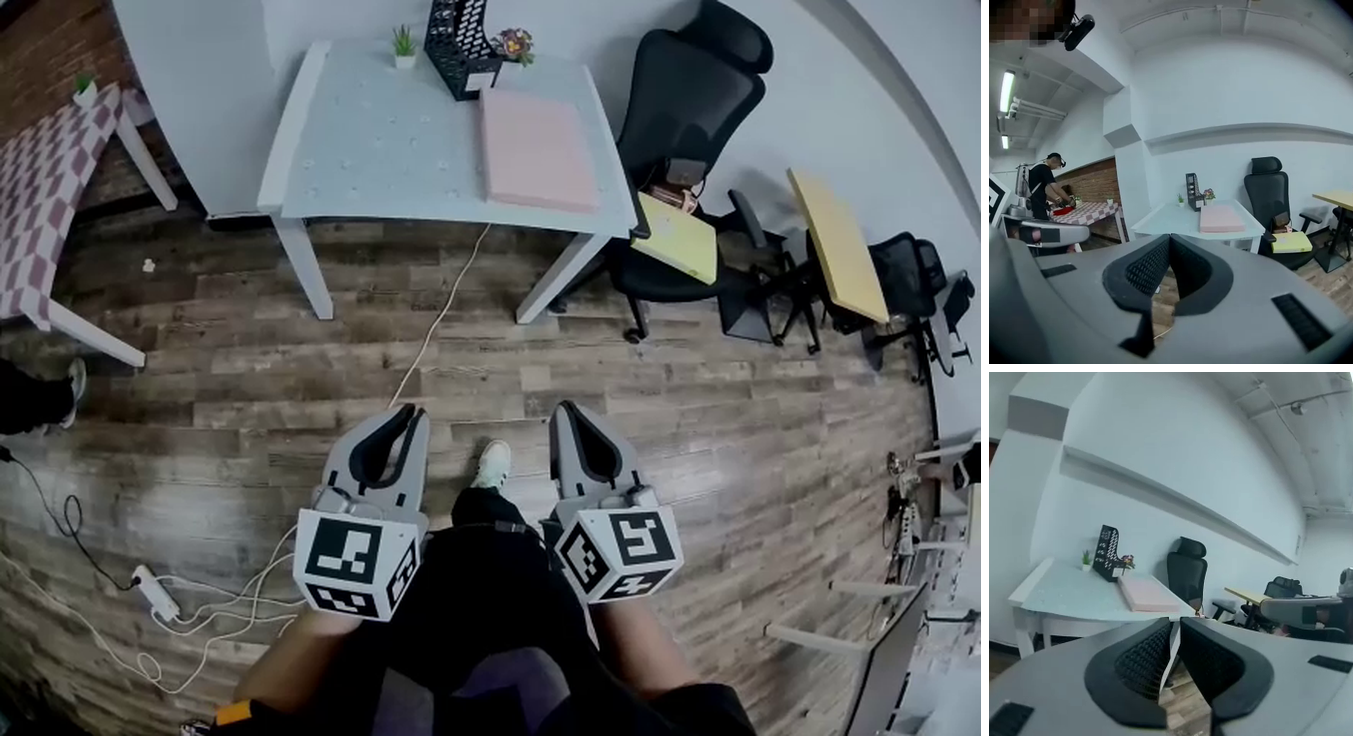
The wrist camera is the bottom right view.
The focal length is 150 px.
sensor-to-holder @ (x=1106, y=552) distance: 91.3 cm
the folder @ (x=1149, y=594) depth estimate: 70.9 cm
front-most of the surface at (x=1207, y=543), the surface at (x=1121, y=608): the surface at (x=1121, y=608)
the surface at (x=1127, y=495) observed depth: 107.4 cm
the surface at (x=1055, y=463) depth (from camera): 64.8 cm
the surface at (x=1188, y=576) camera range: 135.4 cm
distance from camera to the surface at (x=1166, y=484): 105.4 cm
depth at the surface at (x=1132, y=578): 85.6 cm
